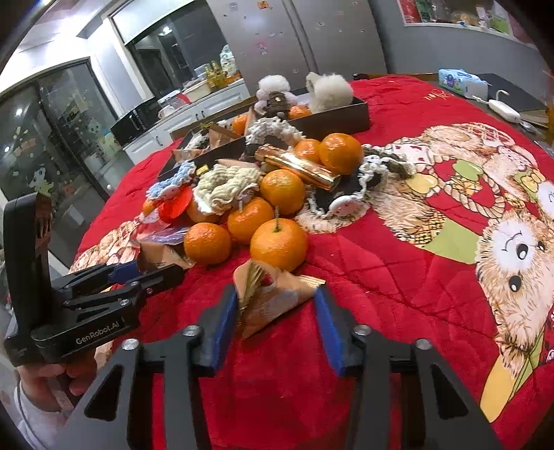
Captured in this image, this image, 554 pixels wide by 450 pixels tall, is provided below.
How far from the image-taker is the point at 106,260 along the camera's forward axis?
0.254 metres

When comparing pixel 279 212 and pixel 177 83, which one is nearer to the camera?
pixel 279 212

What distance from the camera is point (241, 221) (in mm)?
161

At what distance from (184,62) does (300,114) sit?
2159 mm

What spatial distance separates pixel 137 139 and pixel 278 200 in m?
2.065

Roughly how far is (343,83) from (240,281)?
280mm

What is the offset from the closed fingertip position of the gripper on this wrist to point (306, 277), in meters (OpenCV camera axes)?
(0.018, -0.010, 0.003)

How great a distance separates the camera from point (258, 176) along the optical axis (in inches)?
6.86

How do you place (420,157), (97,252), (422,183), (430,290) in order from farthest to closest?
(97,252), (420,157), (422,183), (430,290)

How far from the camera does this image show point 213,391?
0.100 meters

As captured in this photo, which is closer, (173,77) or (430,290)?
(430,290)

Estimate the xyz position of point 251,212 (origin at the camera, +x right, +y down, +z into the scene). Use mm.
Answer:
(-19, -17, 161)

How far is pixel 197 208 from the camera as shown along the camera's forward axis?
0.194 meters

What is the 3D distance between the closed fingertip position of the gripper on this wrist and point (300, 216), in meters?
0.072

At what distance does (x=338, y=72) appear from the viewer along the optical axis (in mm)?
960

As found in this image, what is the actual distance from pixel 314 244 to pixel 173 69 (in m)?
2.382

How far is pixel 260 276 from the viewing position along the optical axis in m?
0.106

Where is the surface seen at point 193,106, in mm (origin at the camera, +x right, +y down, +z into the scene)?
(-683, -1061, 1435)

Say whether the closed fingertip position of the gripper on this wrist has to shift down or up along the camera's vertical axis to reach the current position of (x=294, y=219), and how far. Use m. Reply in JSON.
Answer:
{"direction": "up", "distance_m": 0.049}

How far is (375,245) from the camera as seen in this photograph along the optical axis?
0.440 feet

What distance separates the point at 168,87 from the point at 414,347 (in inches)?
98.15

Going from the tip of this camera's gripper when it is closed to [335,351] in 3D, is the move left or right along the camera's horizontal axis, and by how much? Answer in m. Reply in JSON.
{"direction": "right", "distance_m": 0.022}

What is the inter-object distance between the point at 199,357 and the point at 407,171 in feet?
0.657

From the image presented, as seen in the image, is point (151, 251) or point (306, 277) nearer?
point (306, 277)

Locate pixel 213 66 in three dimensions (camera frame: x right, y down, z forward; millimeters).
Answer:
(-506, -1365, 1267)

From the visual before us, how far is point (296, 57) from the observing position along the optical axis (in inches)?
35.60

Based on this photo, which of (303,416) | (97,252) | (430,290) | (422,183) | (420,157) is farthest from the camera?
(97,252)
